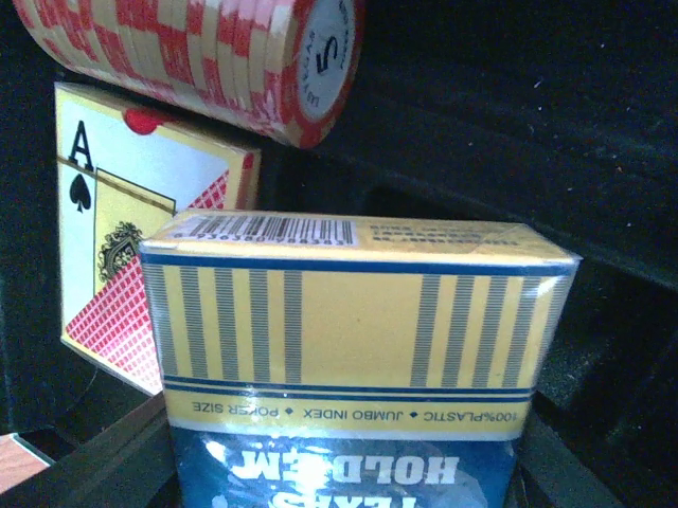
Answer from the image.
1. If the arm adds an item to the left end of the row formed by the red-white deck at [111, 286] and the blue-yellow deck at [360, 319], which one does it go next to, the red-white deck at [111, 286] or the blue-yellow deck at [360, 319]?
the red-white deck
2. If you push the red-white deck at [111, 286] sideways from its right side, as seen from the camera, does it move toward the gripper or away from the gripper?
away from the gripper
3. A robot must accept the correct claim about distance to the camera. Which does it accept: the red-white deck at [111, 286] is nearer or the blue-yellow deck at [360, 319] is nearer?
the blue-yellow deck is nearer
